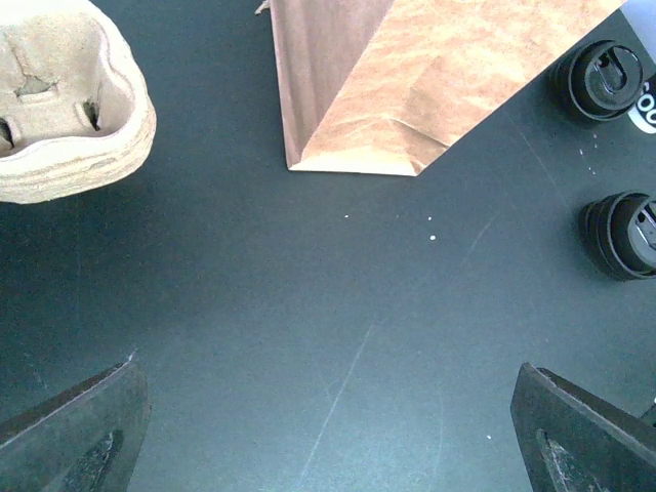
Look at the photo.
lens-to-spot at pixel (579,261) distance (millimeters) = 398
the spot at pixel (249,449) z distance from camera (millimeters) = 249
the spot at pixel (506,326) to the spot at pixel (579,261) straight line (millimeters) = 123
3D dist the spot at pixel (589,405) to the spot at pixel (419,248) (millimeters) = 270
depth reading for the spot at pixel (589,405) (millimeters) = 71
the spot at pixel (510,146) vs the spot at pixel (356,269) depth delta (millimeters) = 103
the spot at pixel (419,248) distance to camera (millimeters) = 338
camera-to-spot at pixel (506,326) distance (millimeters) = 345
